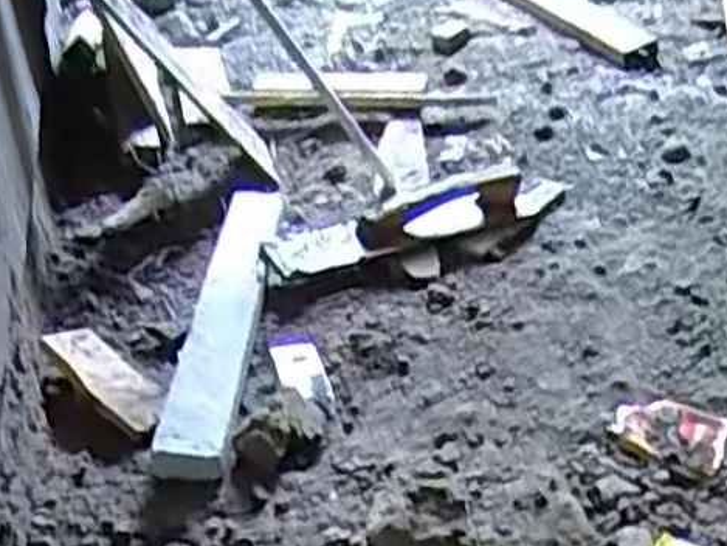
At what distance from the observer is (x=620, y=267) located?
1.357 metres

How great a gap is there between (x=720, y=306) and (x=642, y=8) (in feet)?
3.439

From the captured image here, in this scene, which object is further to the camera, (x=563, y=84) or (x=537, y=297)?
(x=563, y=84)

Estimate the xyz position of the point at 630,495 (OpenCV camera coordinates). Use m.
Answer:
(0.264, 0.220, 1.014)

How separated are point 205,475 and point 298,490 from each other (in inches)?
3.92

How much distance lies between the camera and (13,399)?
1050 millimetres

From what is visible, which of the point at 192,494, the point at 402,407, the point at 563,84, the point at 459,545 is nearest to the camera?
the point at 459,545

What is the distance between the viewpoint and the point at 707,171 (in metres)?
1.557

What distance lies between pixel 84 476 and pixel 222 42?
1329mm

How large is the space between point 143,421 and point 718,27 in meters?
1.442

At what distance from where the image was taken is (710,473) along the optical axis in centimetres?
104.0

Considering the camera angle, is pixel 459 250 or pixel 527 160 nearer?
pixel 459 250

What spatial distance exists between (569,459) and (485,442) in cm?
8.7

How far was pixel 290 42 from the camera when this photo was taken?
2.062 meters

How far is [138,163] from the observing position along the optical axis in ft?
5.711

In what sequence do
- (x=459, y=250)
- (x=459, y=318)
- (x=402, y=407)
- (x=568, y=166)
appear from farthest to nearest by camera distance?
1. (x=568, y=166)
2. (x=459, y=250)
3. (x=459, y=318)
4. (x=402, y=407)

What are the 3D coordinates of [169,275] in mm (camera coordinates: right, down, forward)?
(-281, 3, 1463)

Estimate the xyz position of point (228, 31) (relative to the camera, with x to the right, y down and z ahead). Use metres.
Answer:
(-0.291, -0.520, 2.194)

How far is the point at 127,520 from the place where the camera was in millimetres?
1012

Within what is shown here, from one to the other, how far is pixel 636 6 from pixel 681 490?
1.375 meters

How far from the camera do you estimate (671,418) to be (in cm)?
108.8

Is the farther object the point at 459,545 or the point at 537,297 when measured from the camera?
the point at 537,297

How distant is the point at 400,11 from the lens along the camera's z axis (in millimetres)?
2159
